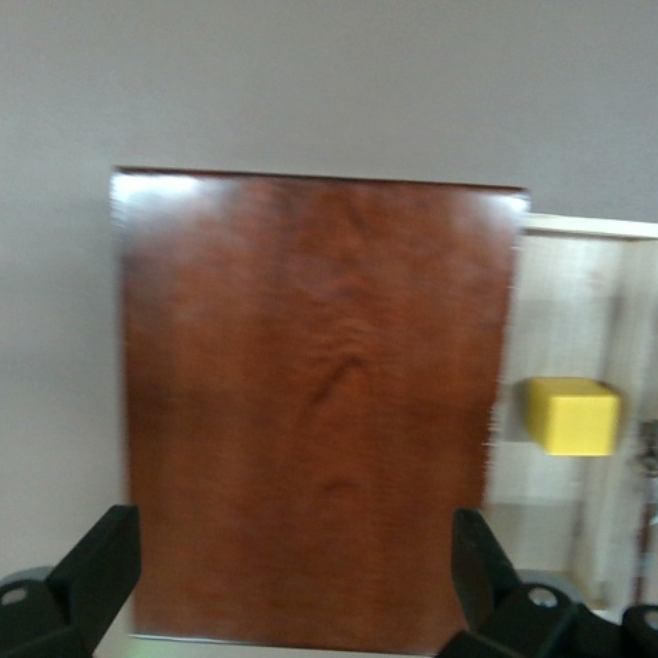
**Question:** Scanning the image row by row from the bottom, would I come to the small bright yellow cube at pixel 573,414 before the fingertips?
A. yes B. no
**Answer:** B. no

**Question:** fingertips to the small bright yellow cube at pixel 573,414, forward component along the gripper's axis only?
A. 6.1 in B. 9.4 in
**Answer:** B. 9.4 in

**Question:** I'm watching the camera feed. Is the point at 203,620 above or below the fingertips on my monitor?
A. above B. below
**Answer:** B. below

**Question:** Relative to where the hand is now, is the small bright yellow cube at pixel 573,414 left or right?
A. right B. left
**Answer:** A. right

